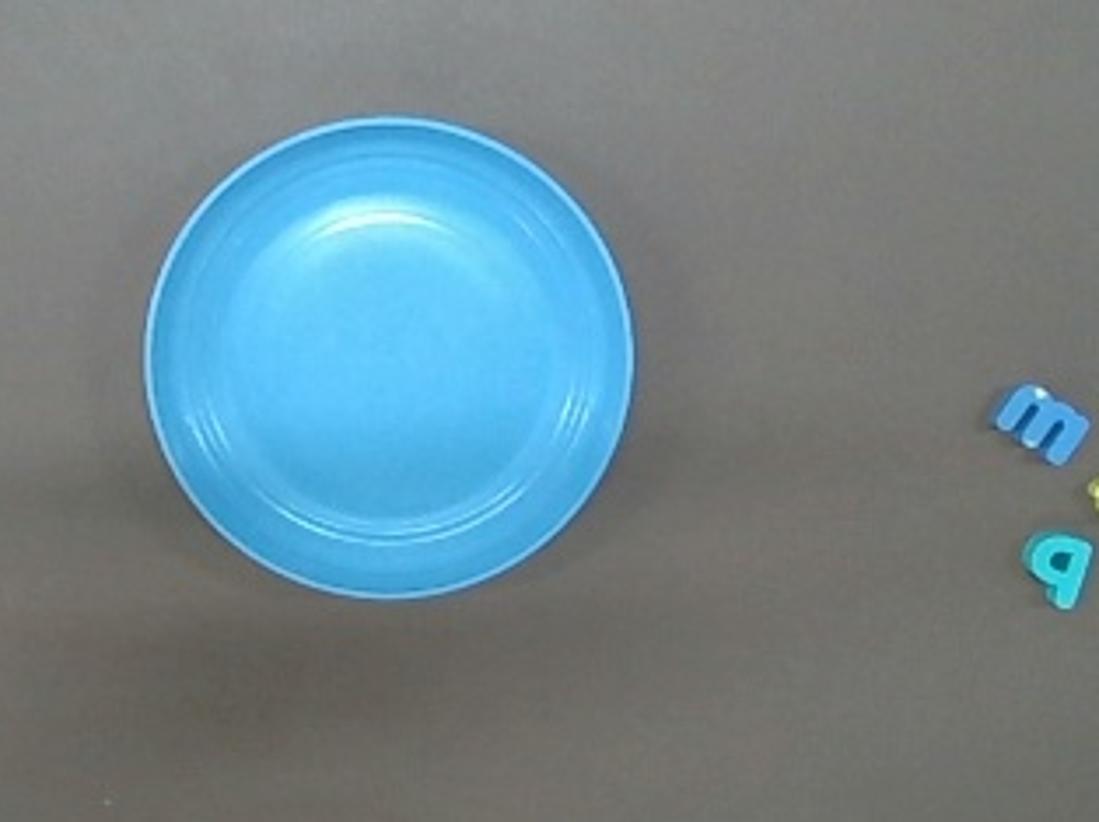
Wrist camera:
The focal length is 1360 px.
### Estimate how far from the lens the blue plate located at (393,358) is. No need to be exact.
Approx. 56 centimetres

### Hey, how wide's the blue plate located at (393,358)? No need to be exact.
Approx. 20 centimetres

